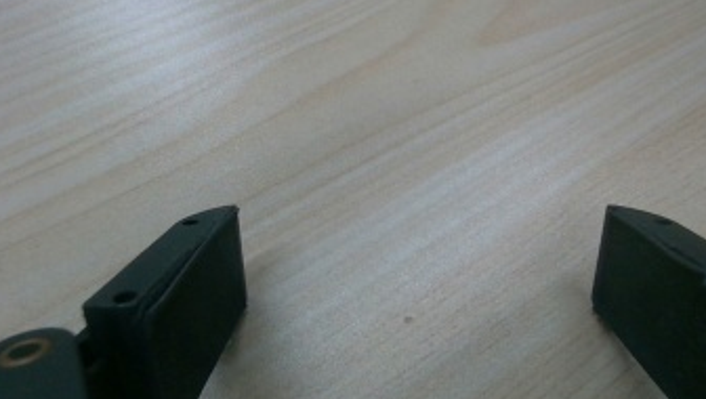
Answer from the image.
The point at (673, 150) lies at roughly 119 mm from the camera.
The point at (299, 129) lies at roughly 128 mm from the camera.
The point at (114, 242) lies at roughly 114 mm from the camera.
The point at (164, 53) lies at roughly 145 mm from the camera.
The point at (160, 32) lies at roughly 149 mm from the camera.
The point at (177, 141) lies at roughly 127 mm from the camera.
